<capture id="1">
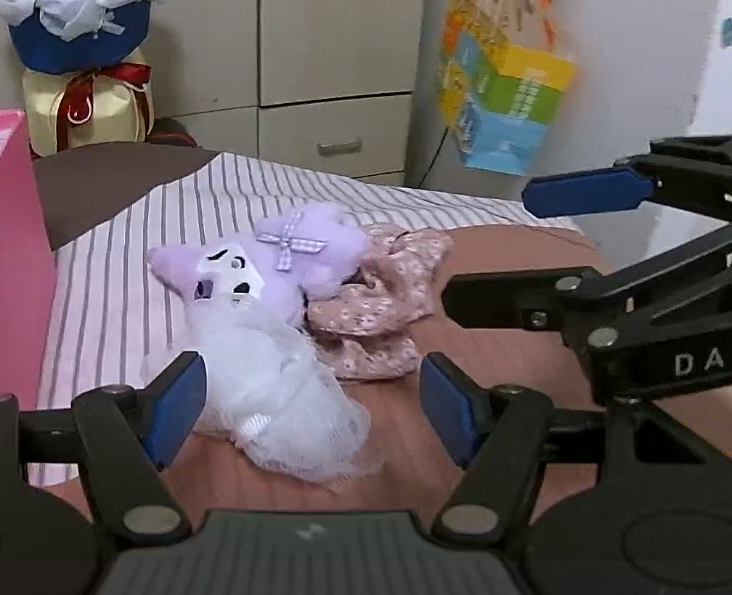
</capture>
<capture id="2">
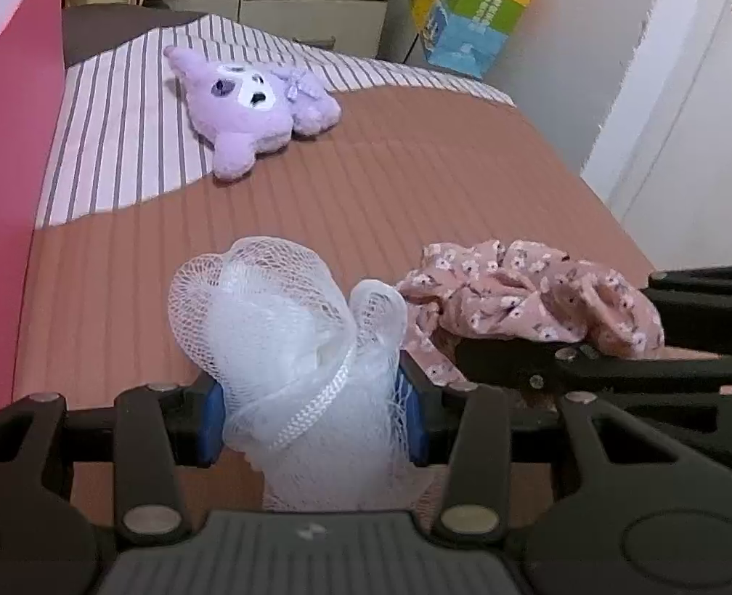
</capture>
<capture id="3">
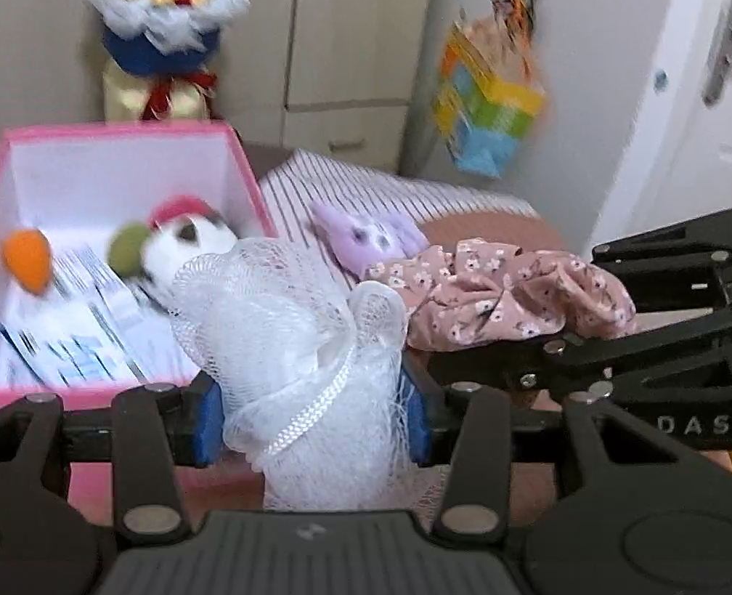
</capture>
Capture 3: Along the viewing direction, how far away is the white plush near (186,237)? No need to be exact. 38 centimetres
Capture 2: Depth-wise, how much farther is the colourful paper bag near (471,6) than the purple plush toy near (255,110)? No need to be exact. 40 centimetres
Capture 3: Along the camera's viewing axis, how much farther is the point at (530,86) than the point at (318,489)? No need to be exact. 79 centimetres
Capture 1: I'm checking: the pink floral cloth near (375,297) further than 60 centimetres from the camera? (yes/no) no
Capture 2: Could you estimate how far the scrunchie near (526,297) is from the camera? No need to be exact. 18 centimetres
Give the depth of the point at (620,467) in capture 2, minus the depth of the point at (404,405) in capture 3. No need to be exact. -5 centimetres
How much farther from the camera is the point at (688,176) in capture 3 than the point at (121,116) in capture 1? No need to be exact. 22 centimetres
